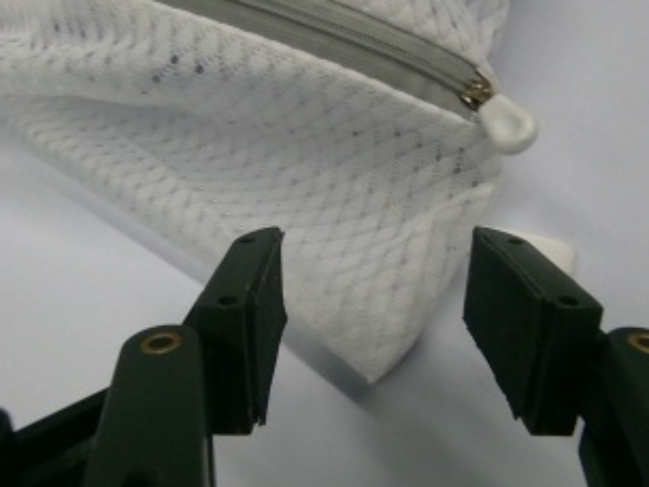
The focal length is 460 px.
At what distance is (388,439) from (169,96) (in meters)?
0.125

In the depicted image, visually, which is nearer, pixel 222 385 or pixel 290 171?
pixel 222 385

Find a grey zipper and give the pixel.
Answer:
[333,41]

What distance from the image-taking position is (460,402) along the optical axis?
0.130 meters

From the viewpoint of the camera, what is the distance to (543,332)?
2.76 inches

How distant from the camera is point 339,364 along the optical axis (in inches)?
5.25

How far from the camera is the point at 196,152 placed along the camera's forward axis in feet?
0.511

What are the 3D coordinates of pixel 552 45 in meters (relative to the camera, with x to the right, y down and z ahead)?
(0.095, -0.082, 0.190)

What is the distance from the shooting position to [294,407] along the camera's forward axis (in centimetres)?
13.2

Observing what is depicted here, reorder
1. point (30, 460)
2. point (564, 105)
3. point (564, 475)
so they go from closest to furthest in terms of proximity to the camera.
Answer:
point (30, 460) < point (564, 475) < point (564, 105)

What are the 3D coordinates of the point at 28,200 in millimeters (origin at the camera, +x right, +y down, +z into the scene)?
(-110, -16, 173)

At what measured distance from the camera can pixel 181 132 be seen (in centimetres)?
15.9

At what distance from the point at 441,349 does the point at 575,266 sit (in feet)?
0.171

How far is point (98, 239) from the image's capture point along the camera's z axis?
0.535 ft

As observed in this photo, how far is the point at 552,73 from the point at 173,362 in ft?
0.606

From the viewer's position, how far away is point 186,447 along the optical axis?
51 millimetres

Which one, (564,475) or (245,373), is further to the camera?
(564,475)
